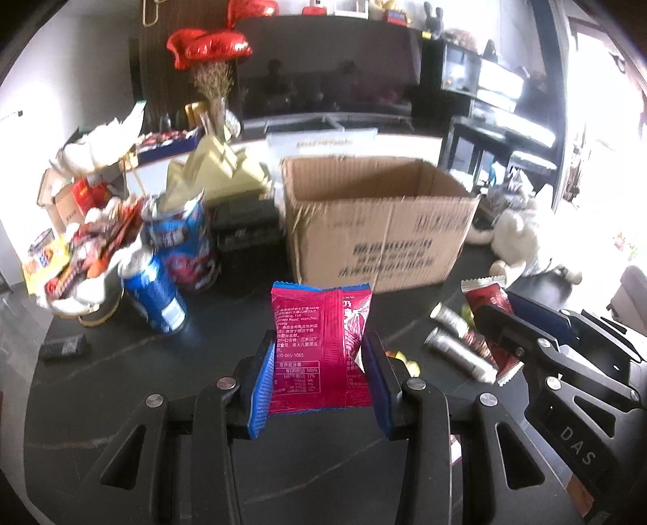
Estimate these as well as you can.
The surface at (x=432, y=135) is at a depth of 51 in.
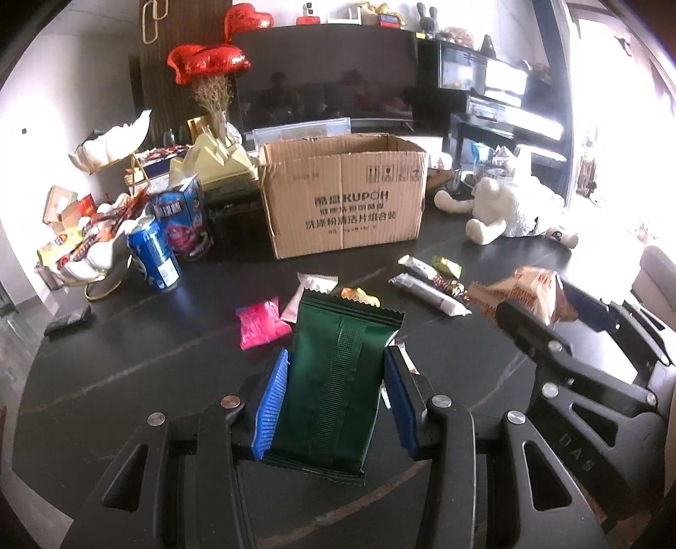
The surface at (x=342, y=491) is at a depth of 6 in.
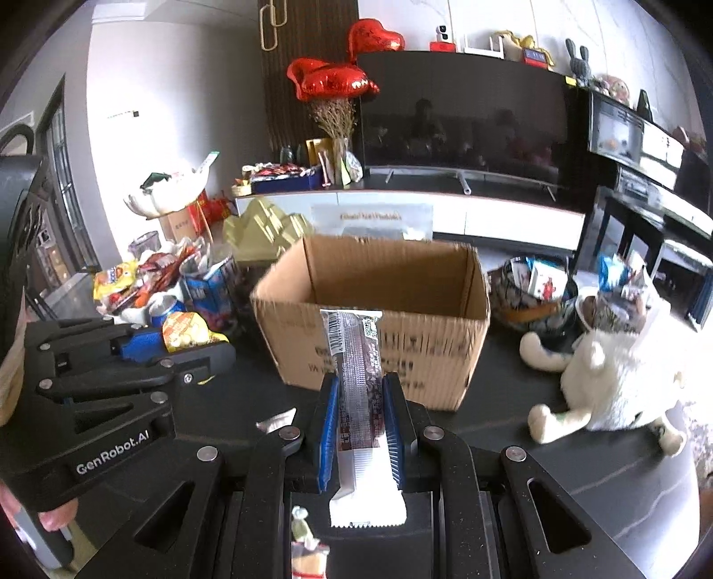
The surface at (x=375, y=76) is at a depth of 43 in.
